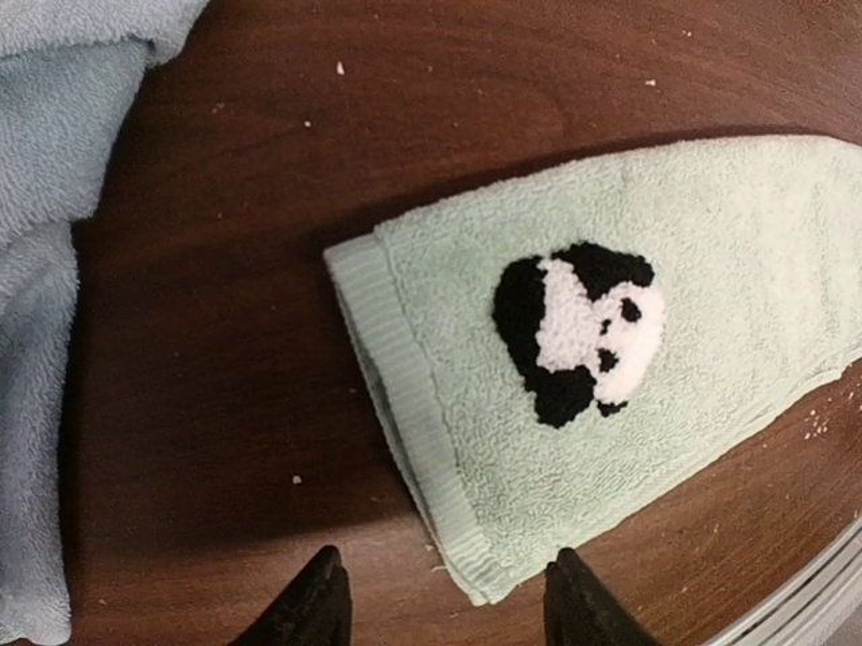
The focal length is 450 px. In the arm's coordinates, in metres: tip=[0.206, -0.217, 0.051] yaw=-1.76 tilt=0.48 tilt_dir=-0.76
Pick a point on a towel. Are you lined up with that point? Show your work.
Towel: pixel (575, 330)
Going straight down, the gripper lands at: (411, 507)
Error right in the image: about 0.048 m
Error up in the image: about 0.054 m
Image right, in the arm's axes = (cos(yaw), sin(yaw)) = (cos(-1.76), sin(-1.76)) = (-0.188, -0.982)
Image up, in the arm's axes = (-sin(yaw), cos(yaw)) = (0.982, -0.188)
Move = error right * image right + error up * image up = 0.048 * (-0.188, -0.982) + 0.054 * (0.982, -0.188) = (0.044, -0.057) m
Target = tip + move = (0.206, -0.217) + (0.044, -0.057) = (0.250, -0.274) m
Distance to move = sqrt(0.044^2 + (-0.057)^2) = 0.072 m
Lined up (within 0.02 m)? 0.072 >= 0.02, so no
